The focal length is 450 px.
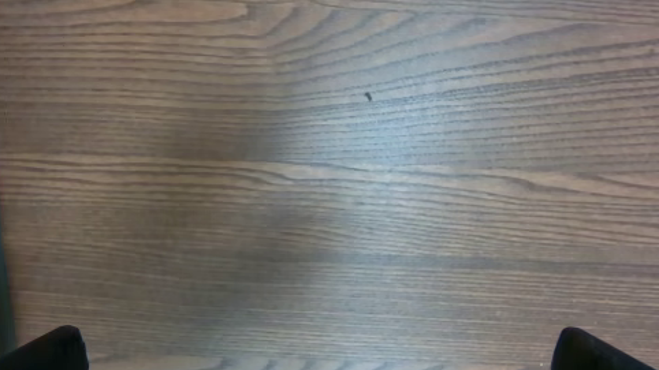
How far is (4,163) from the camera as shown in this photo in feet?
1.111

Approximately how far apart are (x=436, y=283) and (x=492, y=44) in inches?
7.71

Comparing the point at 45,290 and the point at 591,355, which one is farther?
the point at 45,290

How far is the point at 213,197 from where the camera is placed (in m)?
0.349

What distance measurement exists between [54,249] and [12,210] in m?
0.044

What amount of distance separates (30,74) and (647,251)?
517 millimetres

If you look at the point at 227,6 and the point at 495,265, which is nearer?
the point at 227,6

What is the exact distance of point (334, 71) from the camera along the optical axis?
0.350 m

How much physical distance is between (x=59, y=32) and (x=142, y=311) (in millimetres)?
230

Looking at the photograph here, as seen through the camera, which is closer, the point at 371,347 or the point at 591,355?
the point at 591,355

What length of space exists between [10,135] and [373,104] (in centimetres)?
28.7

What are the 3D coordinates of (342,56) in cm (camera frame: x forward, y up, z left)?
(35.0, 10.0, -1.0)

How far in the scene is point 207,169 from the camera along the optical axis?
34.8cm

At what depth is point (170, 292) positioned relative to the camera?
0.351 meters

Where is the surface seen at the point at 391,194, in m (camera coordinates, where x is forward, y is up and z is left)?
(0.358, -0.008, -0.049)

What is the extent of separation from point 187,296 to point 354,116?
19.7 cm

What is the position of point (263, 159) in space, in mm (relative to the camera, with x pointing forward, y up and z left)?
(350, 20, 53)

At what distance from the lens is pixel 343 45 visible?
350mm

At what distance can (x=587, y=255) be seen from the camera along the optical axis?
14.57 inches

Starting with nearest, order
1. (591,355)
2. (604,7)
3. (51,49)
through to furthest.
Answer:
(591,355)
(51,49)
(604,7)

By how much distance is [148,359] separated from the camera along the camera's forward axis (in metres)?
0.353

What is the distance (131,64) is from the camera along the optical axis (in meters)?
0.341

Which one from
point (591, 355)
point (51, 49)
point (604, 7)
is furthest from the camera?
point (604, 7)
